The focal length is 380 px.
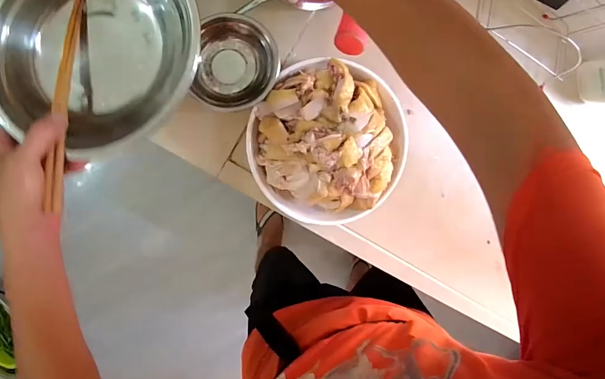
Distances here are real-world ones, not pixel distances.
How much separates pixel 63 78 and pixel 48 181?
100 millimetres

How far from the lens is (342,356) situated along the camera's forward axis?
0.370 metres

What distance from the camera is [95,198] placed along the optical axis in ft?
4.067

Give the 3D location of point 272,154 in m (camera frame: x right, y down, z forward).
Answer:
(-0.038, -0.045, 0.485)

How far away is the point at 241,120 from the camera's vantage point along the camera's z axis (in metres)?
0.515

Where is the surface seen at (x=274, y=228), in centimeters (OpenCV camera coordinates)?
(-9.5, 13.4, 130.8)

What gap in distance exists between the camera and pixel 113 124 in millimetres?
361

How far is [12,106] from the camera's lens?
269 millimetres

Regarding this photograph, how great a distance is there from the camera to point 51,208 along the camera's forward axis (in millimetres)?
269

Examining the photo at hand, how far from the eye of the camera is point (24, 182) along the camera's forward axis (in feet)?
0.798

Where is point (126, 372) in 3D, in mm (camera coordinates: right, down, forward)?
(-777, 864, 1455)

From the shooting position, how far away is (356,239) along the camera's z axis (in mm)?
581

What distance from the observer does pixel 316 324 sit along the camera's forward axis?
479 millimetres
